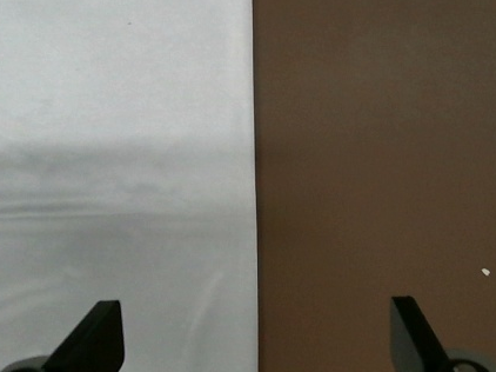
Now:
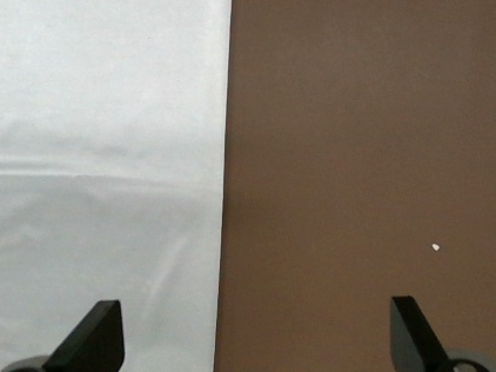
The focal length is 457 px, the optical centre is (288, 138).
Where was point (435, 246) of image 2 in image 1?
[485, 270]
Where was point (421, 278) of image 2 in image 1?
[471, 305]
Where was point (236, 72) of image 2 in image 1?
[262, 101]
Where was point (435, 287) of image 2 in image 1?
[488, 315]
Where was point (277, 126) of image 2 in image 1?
[308, 153]
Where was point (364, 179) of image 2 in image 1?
[403, 203]
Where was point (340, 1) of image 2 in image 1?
[364, 20]
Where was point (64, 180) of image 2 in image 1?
[100, 219]
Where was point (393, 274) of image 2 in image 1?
[440, 302]
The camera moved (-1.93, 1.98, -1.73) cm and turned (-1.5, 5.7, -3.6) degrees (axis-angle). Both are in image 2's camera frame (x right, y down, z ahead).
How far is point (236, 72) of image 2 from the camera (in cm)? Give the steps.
Match in image 1: (262, 101)
Lens distortion: small
Corrected for the turn = (262, 101) rotated by (1.5, -5.7, 3.6) degrees = (219, 85)
Shift in x = 219 − 236 = -17 px
Pixels from centre = 219 − 288 = -69 px
Depth = (focal length × move right − pixels from centre × move ahead) ÷ shift = (457 × (-1.93) − (-69) × (-1.73)) ÷ (-17) = (-882.01 − 119.37) ÷ (-17) = -1001.38 ÷ (-17) = 58.9 cm
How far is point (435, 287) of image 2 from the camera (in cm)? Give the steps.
Match in image 1: (488, 315)
Lens distortion: small
Corrected for the turn = (488, 315) rotated by (1.5, -5.7, 3.6) degrees = (424, 306)
Shift in y = 306 − 287 = 19 px
Pixels from centre = 306 − 138 = 168 px
Depth = (focal length × move down − pixels from centre × move ahead) ÷ shift = (457 × 1.98 − 168 × (-1.73)) ÷ 19 = (904.86 − (-290.64)) ÷ 19 = 1195.5 ÷ 19 = 62.9 cm
